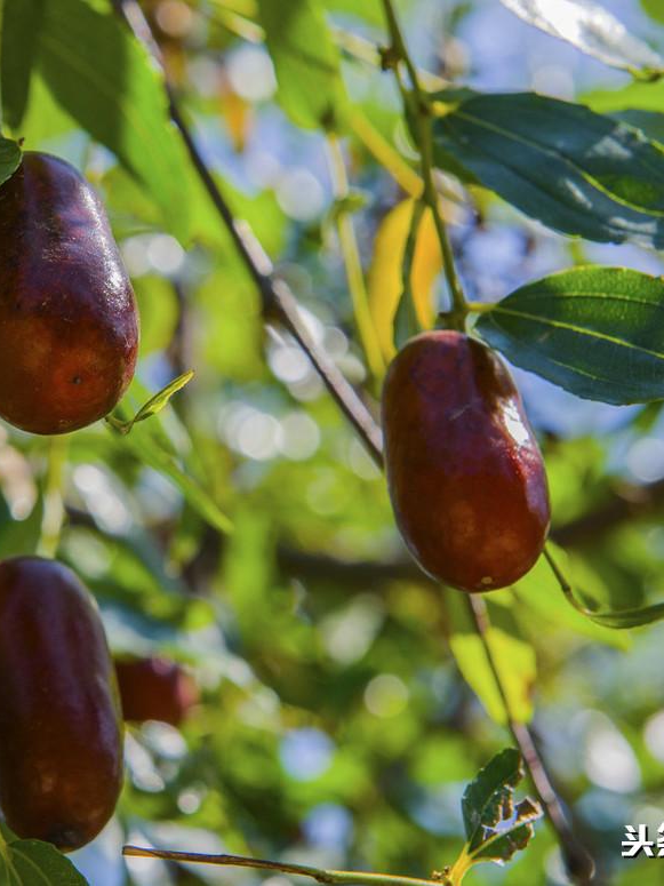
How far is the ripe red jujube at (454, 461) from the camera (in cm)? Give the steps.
Endpoints: (428, 331), (492, 592)
True span ~ 3.3 cm
Apparent span = sqrt((492 - 428)**2 + (592 - 331)**2) = 269 px
Focal length ~ 3800 px
Distance from the camera = focal length * true span / apparent span = 3800 * 3.3 / 269 = 46.6 cm
